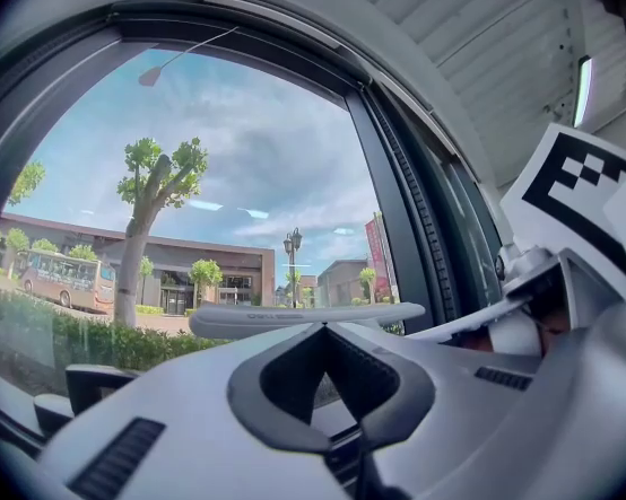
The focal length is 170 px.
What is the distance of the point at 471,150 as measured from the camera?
137.1 centimetres

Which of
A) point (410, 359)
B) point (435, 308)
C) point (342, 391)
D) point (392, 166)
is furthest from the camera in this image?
point (392, 166)

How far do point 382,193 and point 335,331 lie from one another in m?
0.30

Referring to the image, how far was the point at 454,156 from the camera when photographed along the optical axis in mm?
1373

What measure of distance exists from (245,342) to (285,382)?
27 millimetres

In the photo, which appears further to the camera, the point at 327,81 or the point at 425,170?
the point at 327,81

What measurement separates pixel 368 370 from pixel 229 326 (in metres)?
0.07

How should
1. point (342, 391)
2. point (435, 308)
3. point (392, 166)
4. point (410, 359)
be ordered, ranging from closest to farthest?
point (410, 359), point (342, 391), point (435, 308), point (392, 166)

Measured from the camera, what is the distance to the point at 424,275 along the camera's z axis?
234mm

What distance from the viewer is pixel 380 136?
32.8 centimetres

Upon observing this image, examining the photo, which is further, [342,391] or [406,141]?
[406,141]

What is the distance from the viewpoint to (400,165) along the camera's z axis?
0.29 metres

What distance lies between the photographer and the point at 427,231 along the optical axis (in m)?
0.24

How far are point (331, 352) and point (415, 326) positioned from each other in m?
0.22

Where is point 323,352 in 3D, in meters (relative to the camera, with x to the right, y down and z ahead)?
(0.006, 0.064, 0.097)

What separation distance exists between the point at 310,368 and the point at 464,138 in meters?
2.37

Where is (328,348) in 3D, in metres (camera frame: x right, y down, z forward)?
(0.009, 0.060, 0.097)

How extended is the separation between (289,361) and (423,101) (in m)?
1.71

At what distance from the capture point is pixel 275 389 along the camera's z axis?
0.06 m

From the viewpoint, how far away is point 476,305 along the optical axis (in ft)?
0.64

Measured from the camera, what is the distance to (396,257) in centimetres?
28.3

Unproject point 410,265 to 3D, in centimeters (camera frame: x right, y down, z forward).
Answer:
(16.0, 2.7, 25.6)

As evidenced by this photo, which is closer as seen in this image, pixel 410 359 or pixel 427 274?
pixel 410 359
